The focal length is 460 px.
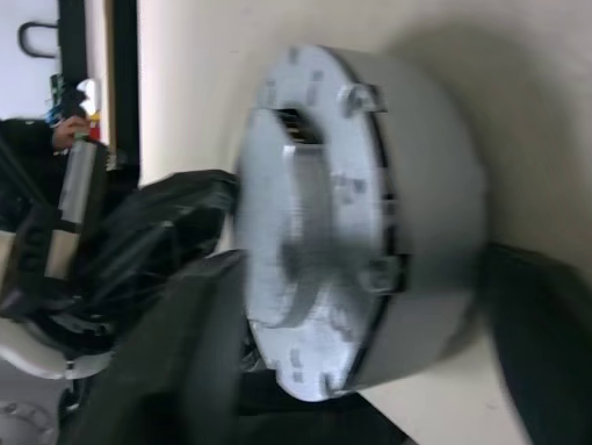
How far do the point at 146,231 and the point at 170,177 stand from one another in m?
0.020

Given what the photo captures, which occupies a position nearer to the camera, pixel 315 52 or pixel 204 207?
pixel 315 52

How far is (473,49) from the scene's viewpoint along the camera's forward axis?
105 millimetres

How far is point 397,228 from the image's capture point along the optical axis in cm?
8.5

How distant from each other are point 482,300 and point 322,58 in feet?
0.218

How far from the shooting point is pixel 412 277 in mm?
88

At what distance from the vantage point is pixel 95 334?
171mm

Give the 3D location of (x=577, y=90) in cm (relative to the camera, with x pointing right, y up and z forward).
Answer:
(5.4, 2.5, 8.4)

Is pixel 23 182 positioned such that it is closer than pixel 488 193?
No

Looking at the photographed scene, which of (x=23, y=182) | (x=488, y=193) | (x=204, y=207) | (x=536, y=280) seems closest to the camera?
(x=536, y=280)

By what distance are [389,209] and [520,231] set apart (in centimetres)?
3.3

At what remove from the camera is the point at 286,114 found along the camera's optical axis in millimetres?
117

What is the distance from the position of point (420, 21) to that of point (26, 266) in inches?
5.58

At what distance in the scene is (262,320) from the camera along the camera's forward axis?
125 mm

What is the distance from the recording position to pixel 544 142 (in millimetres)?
90

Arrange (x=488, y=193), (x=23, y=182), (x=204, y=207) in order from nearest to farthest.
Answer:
1. (x=488, y=193)
2. (x=204, y=207)
3. (x=23, y=182)

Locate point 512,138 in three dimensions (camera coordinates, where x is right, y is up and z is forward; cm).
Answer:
(4.7, 1.8, 9.6)

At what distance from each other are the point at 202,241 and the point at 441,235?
8.0cm

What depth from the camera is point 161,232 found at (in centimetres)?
13.4

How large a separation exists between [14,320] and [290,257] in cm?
11.1

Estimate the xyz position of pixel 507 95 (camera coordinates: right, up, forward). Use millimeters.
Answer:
(46, 28, 97)

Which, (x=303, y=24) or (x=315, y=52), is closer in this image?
(x=315, y=52)

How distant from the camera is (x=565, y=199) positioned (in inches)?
3.45
